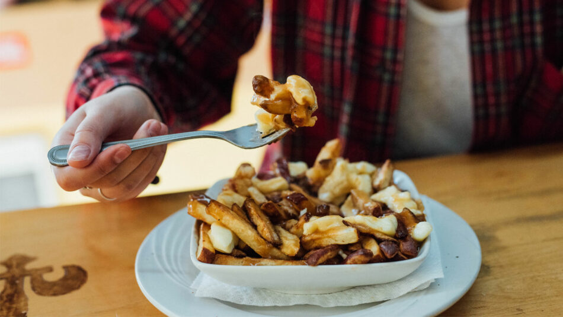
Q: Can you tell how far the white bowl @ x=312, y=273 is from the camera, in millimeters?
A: Roughly 531 millimeters.
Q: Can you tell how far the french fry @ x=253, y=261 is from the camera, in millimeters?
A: Roughly 540 millimeters.
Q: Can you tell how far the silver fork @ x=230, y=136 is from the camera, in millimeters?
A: Roughly 617 millimeters.
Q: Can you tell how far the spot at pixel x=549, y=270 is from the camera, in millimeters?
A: Roughly 593 millimeters.
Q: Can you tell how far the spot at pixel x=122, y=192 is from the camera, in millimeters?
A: Roughly 644 millimeters.
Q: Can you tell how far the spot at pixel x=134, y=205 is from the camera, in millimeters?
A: Roughly 750 millimeters.
